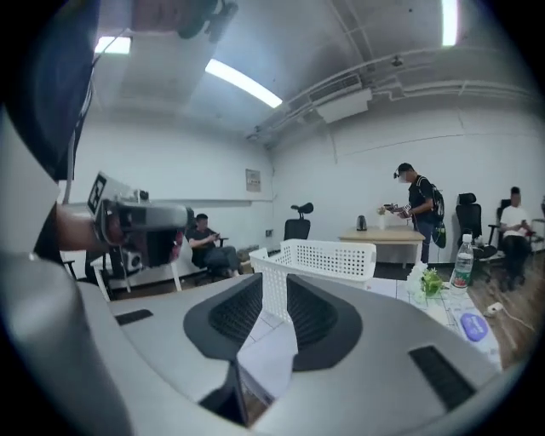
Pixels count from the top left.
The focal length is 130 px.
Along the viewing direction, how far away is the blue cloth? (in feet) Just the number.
blue cloth not found
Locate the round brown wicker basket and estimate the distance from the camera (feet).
round brown wicker basket not visible
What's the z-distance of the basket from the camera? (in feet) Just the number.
1.7
